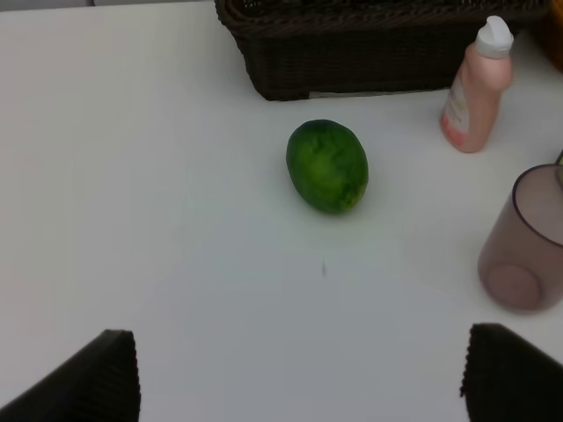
From the lens, pixel (310, 209) is about 45.7 cm away.
Pixel (114, 223) is at a depth of 44.5 cm.
In this photo, of pixel (19, 285) and pixel (149, 120), the more distant one is pixel (149, 120).
Depth-wise, pixel (24, 61) exceeds pixel (3, 212) by 12.2 cm.
The camera's distance to pixel (381, 141) comes out to 50.5 cm.
From pixel (149, 120) to pixel (24, 61) it is 17.0 cm.
Pixel (310, 209) and pixel (19, 285) sit about 23.5 cm from each other.
